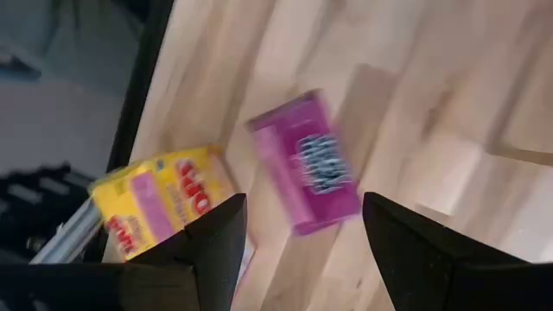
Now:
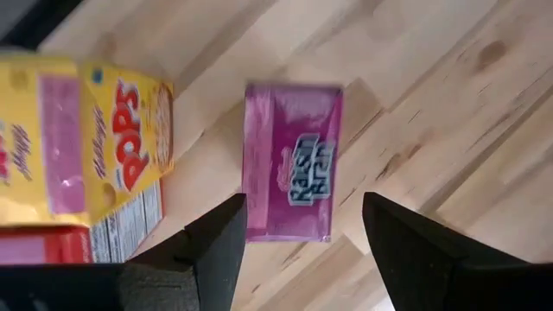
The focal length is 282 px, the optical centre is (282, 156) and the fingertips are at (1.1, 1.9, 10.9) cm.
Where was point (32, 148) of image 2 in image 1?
[142, 226]
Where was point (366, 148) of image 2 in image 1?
[398, 115]
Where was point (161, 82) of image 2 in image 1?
[207, 148]
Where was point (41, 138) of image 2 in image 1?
[144, 218]
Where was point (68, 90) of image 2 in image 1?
[147, 182]
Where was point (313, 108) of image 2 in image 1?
[300, 117]
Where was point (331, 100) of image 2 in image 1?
[310, 105]
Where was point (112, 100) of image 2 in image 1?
[176, 176]
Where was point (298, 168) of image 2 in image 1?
[312, 165]
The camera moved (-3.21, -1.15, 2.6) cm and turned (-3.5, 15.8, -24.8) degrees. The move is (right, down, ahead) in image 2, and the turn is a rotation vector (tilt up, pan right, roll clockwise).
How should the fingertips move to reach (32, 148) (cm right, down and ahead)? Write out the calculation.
Match in image 1: (142, 226)
Lens distortion: small
With the camera's turn undone = (142, 226) rotated by (3.5, -15.8, 24.8) degrees = (12, 124)
Shift in y = 124 - 148 = -24 px
Pixels from centre = 124 - 156 = -32 px
Depth = (focal length · move down - pixels from centre · move ahead) / shift = (282 · (-1.15) - (-32) · 2.6) / (-24) = (-324.3 - (-83.2)) / (-24) = -241.1 / (-24) = 10.0 cm
Right of the camera = (x - centre x) · depth / focal length = (32 - 282) · 10.0 / 282 = -8.9 cm
Down from the camera = (y - centre y) · depth / focal length = (148 - 156) · 10.0 / 282 = -0.3 cm
Offset = (right, down, depth) - fingertips = (-8.9, -0.3, 10.0) - (1.1, 1.9, 10.9) = (-10.0, -2.2, -0.9) cm
Would closing now pinch that exact spot? no
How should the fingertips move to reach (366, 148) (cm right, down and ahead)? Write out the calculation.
Match in image 1: (398, 115)
Lens distortion: small
With the camera's turn undone = (398, 115) rotated by (3.5, -15.8, 24.8) degrees = (326, 135)
Shift in x = 326 - 366 = -40 px
Pixels from centre = 326 - 282 = 44 px
Depth = (focal length · move right - pixels from centre · move ahead) / shift = (282 · (-3.21) - 44 · 2.6) / (-40) = (-905.22 - 114.4) / (-40) = -1019.62 / (-40) = 25.5 cm
Right of the camera = (x - centre x) · depth / focal length = (366 - 282) · 25.5 / 282 = 7.6 cm
Down from the camera = (y - centre y) · depth / focal length = (148 - 156) · 25.5 / 282 = -0.7 cm
Offset = (right, down, depth) - fingertips = (7.6, -0.7, 25.5) - (1.1, 1.9, 10.9) = (6.5, -2.6, 14.6) cm
Would closing now pinch that exact spot? no
